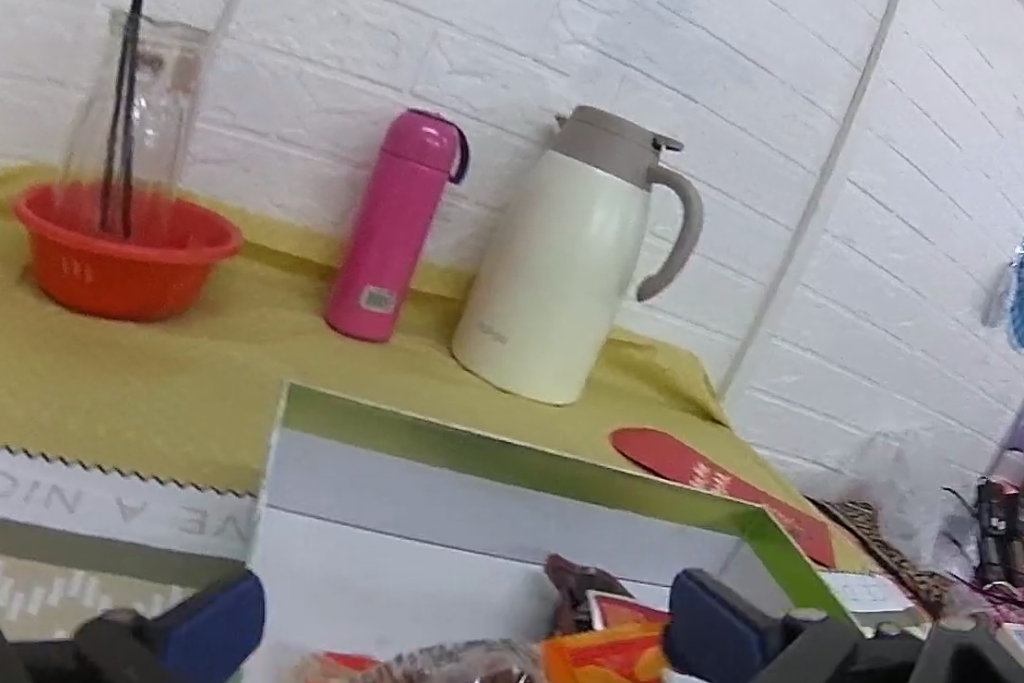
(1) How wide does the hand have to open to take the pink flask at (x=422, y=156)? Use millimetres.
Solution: I'd estimate 62 mm.
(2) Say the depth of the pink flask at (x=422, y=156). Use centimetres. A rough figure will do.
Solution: I'd estimate 53 cm.
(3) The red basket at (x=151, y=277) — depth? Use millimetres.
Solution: Approximately 414 mm.
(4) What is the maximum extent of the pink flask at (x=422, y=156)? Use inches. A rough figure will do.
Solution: Roughly 8 in at its longest.
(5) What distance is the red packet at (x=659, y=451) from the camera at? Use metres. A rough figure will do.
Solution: I'd say 0.60 m.
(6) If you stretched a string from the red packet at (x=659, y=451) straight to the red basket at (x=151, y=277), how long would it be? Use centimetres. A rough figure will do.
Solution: Estimated: 44 cm.
